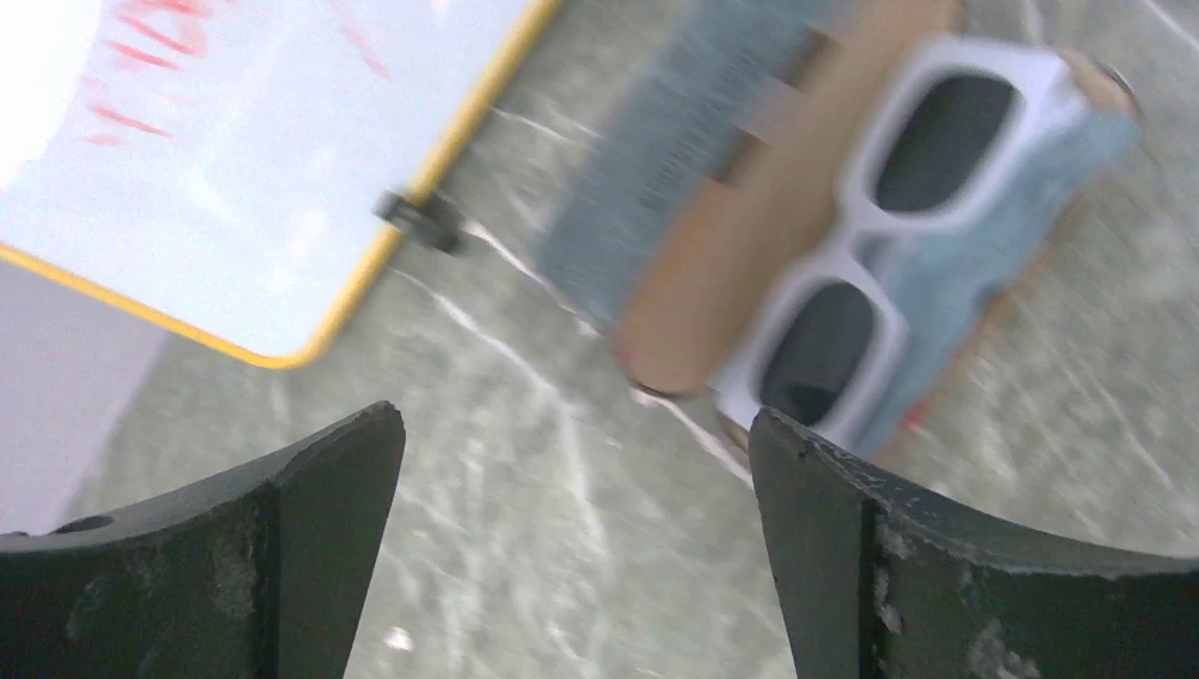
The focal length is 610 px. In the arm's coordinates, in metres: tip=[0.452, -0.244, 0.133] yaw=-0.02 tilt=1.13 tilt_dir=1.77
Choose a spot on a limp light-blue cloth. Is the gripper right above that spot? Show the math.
Limp light-blue cloth: pixel (950, 269)
Where the gripper would land: (696, 435)
Offset right in the picture ≈ 0.092 m
Offset up in the picture ≈ 0.048 m
Picture right, in the arm's axes = (cos(yaw), sin(yaw)) = (cos(-0.02), sin(-0.02)) = (1.000, -0.020)
Picture up, in the arm's axes = (-sin(yaw), cos(yaw)) = (0.020, 1.000)
Move = offset right × picture right + offset up × picture up = 0.092 × (1.000, -0.020) + 0.048 × (0.020, 1.000) = (0.093, 0.046) m
New position = tip + move = (0.452, -0.244) + (0.093, 0.046) = (0.545, -0.198) m
Distance to move = √(0.093² + 0.046²) = 0.104 m
Lined up (within 0.02 m)? 0.104 ≥ 0.02, so no
